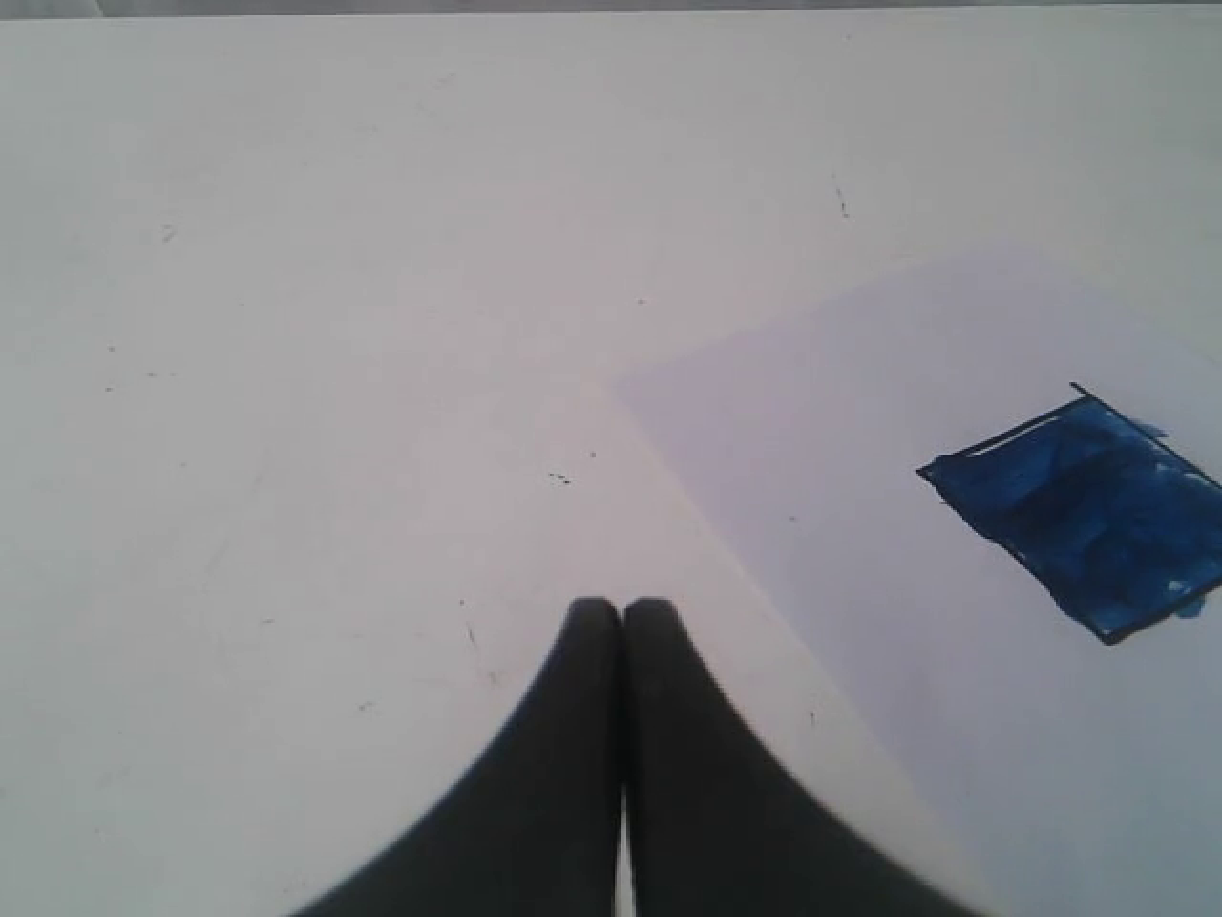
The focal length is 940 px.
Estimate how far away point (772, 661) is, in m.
0.27
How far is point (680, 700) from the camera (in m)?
0.09
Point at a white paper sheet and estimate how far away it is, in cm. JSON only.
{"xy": [1066, 749], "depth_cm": 24.5}
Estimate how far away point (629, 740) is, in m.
0.10
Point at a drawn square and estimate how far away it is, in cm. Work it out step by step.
Pixel: (1110, 516)
Edge pixels: (1011, 430), (1202, 601)
Size in pixels = sqrt((1202 - 1011)**2 + (601 - 430)**2) = 256 px
Actual size ~ 8.1 cm
Distance = focal length * actual size / size in pixels = 940 * 8.1 / 256 = 29.7 cm
